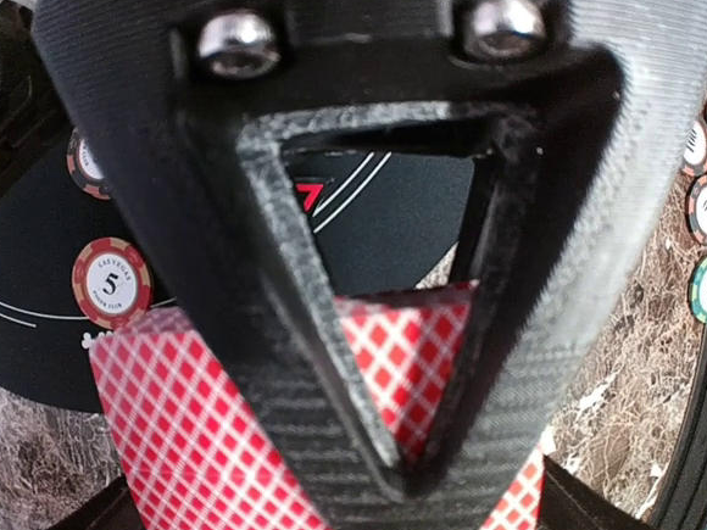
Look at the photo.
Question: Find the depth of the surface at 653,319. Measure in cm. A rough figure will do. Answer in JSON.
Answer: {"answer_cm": 18}

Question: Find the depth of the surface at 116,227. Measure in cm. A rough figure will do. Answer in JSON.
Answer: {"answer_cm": 17}

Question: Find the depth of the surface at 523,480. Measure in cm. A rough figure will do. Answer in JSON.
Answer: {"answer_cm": 5}

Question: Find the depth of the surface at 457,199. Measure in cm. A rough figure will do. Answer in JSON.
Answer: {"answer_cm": 17}

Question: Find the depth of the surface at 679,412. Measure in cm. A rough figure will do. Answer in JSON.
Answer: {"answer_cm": 19}

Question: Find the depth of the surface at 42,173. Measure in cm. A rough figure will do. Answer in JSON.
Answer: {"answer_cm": 16}

